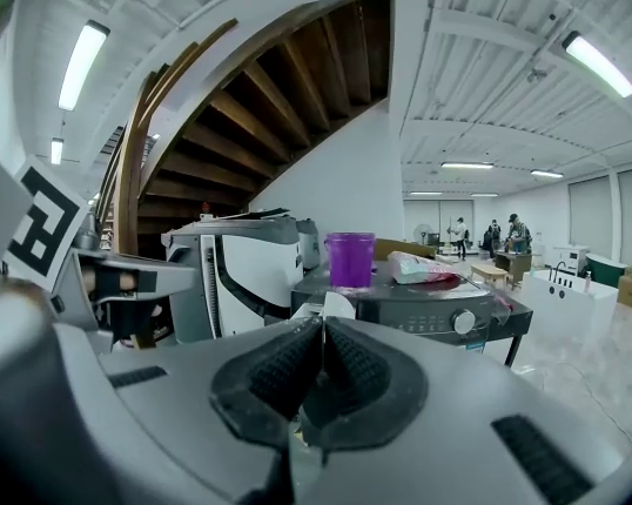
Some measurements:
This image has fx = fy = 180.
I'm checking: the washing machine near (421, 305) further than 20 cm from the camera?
yes
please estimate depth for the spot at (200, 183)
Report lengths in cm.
145.2 cm
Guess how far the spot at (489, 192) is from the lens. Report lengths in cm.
314.8 cm
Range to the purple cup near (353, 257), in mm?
521 mm
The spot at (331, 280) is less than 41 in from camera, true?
yes
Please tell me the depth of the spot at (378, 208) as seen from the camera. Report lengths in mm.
1789 mm
